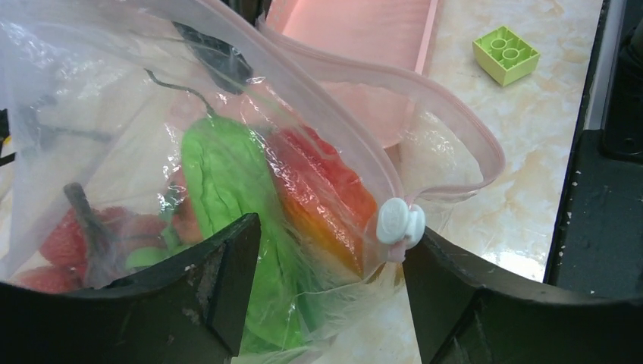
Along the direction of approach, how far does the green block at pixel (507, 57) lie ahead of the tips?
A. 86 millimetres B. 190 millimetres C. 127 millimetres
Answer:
B. 190 millimetres
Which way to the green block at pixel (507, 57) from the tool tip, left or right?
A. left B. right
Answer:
B. right
